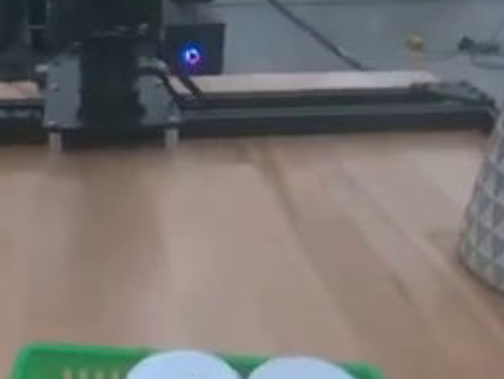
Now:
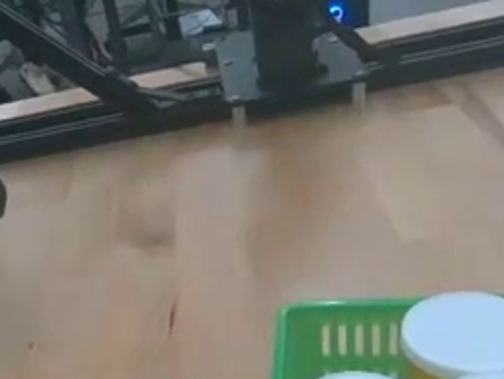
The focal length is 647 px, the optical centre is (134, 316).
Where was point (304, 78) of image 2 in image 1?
[123, 115]
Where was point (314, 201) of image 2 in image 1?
[107, 239]
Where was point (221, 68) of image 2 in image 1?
[47, 92]
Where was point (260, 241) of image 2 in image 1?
[46, 272]
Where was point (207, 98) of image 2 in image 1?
[25, 119]
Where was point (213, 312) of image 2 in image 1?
out of view
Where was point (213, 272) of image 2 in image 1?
out of view
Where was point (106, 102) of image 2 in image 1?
out of view
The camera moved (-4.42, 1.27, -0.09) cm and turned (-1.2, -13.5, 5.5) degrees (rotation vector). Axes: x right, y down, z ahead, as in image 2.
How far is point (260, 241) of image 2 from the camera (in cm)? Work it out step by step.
Match in image 1: (46, 272)
Lens distortion: small
Without the rotation = (46, 272) rotated by (1.2, 13.5, -5.5) degrees = (194, 260)
Disparity in x = 194 − 260 = -66 px
Pixels from centre = 194 − 134 = 60 px
Depth = (focal length × move right − pixels from centre × move ahead) / disparity = (647 × (-4.42) − 60 × (-0.09)) / (-66) = (-2859.74 − (-5.4)) / (-66) = -2854.34 / (-66) = 43.2 cm
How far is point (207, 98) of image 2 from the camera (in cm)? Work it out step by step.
Match in image 1: (25, 119)
Lens distortion: small
Without the rotation = (25, 119) rotated by (1.2, 13.5, -5.5) degrees = (159, 111)
Disparity in x = 159 − 207 = -48 px
Pixels from centre = 159 − 134 = 25 px
Depth = (focal length × move right − pixels from centre × move ahead) / disparity = (647 × (-4.42) − 25 × (-0.09)) / (-48) = (-2859.74 − (-2.25)) / (-48) = -2857.49 / (-48) = 59.5 cm
